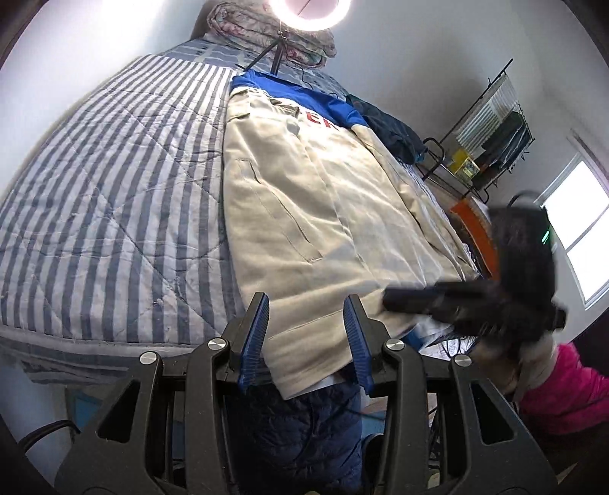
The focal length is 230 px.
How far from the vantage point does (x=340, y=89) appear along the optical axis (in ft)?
4.353

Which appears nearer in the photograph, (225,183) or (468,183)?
(225,183)

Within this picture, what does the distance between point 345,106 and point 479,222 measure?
5.380ft

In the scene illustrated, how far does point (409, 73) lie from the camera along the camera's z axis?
1.503m

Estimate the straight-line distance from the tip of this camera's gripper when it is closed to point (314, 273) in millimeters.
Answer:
93

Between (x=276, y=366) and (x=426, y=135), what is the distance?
102.08 inches

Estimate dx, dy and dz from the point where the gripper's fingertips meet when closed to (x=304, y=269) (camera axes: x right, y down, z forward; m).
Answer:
(-0.001, -0.008, 0.091)

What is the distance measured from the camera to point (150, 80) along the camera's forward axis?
0.363m

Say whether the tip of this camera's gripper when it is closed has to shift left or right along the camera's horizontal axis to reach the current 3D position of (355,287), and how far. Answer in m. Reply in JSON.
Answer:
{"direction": "right", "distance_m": 0.050}

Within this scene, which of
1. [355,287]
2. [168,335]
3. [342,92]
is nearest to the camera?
[168,335]

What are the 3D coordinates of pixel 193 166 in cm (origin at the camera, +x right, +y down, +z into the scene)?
(-14.7, -9.7, 27.3)

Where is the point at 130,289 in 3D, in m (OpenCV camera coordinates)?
(-0.153, 0.043, 0.161)

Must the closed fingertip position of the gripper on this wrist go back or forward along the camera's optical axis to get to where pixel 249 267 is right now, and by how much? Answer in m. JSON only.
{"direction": "forward", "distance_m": 0.075}

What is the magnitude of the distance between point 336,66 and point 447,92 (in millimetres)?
1152

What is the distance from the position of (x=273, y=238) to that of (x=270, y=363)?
11.9 centimetres

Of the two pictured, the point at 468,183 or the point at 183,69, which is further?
the point at 468,183

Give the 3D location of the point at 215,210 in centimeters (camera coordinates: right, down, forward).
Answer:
(-10.4, -3.4, 25.6)

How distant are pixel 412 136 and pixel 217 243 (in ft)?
2.738

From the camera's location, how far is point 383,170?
55.0 centimetres

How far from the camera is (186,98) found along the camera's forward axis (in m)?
0.373

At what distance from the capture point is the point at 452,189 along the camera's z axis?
2.544m

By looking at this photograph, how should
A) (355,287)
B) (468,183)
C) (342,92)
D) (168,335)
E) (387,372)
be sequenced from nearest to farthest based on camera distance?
(387,372) < (168,335) < (355,287) < (342,92) < (468,183)

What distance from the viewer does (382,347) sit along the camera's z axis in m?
0.076

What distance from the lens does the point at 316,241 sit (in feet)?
0.828

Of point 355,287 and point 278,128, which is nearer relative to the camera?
point 355,287

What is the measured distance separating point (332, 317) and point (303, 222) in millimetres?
113

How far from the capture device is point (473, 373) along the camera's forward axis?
0.055 meters
